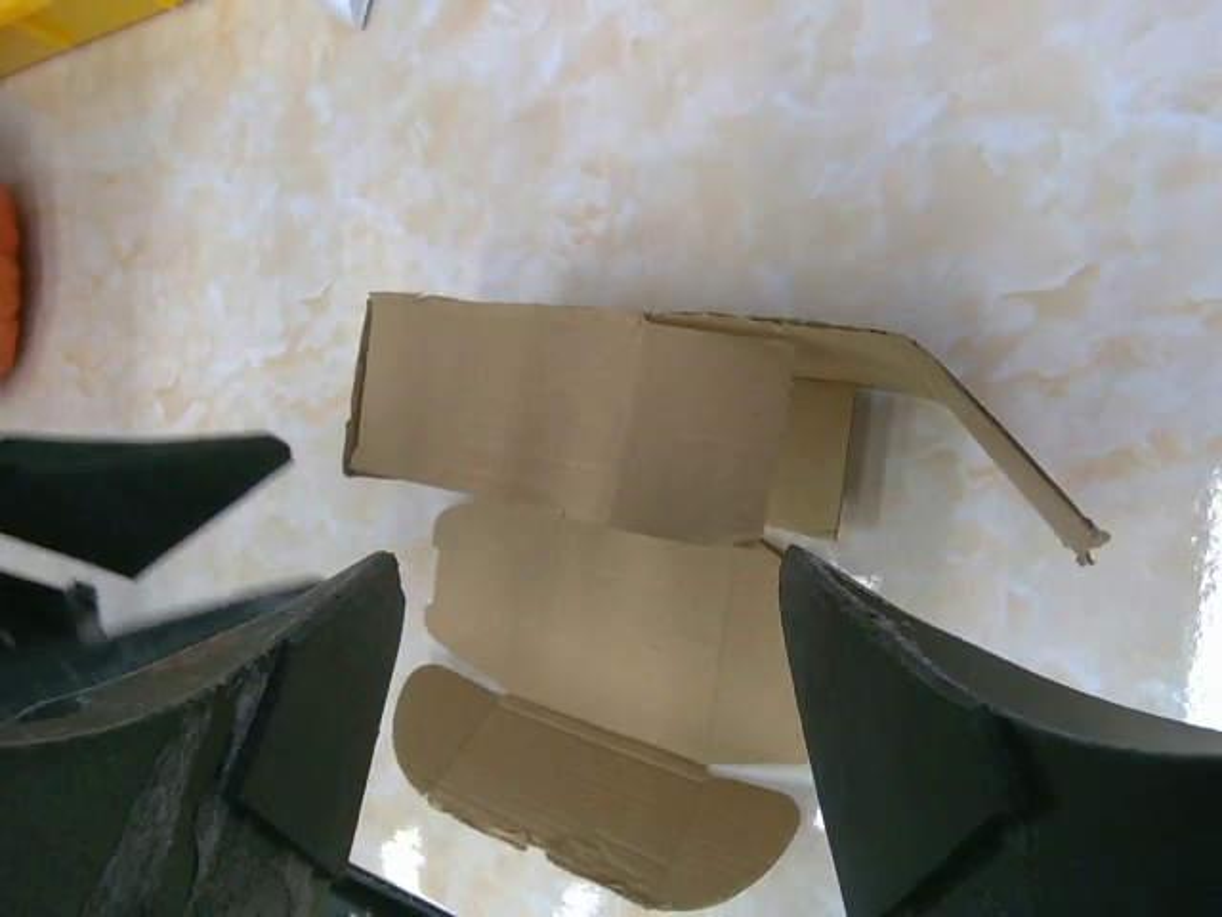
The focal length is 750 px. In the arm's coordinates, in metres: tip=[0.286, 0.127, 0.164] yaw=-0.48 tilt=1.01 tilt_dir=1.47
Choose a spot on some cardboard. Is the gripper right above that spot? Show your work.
Cardboard: at (617, 810)
Where the gripper would land: (691, 550)
Gap right in the image: about -0.067 m
Gap up in the image: about -0.110 m
Image right, in the arm's axes = (cos(yaw), sin(yaw)) = (cos(-0.48), sin(-0.48)) = (0.887, -0.462)
Image up, in the arm's axes = (-sin(yaw), cos(yaw)) = (0.462, 0.887)
Move = gap right * image right + gap up * image up = -0.067 * (0.887, -0.462) + (-0.110) * (0.462, 0.887) = (-0.110, -0.067) m
Goal = tip + move = (0.286, 0.127) + (-0.110, -0.067) = (0.176, 0.060) m
Length of the move = sqrt((-0.110)^2 + (-0.067)^2) = 0.129 m
Lined up (within 0.02 m)? 0.129 >= 0.02, so no
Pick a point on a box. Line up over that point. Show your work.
Box: at (631, 447)
Where the gripper would land: (691, 550)
Gap right in the image: about -0.016 m
Gap up in the image: about 0.027 m
Image right, in the arm's axes = (cos(yaw), sin(yaw)) = (cos(-0.48), sin(-0.48)) = (0.887, -0.462)
Image up, in the arm's axes = (-sin(yaw), cos(yaw)) = (0.462, 0.887)
Move = gap right * image right + gap up * image up = -0.016 * (0.887, -0.462) + 0.027 * (0.462, 0.887) = (-0.002, 0.031) m
Goal = tip + move = (0.286, 0.127) + (-0.002, 0.031) = (0.284, 0.158) m
Length of the move = sqrt((-0.002)^2 + 0.031^2) = 0.031 m
Lined up before the move (within 0.02 m)? 0.031 >= 0.02, so no
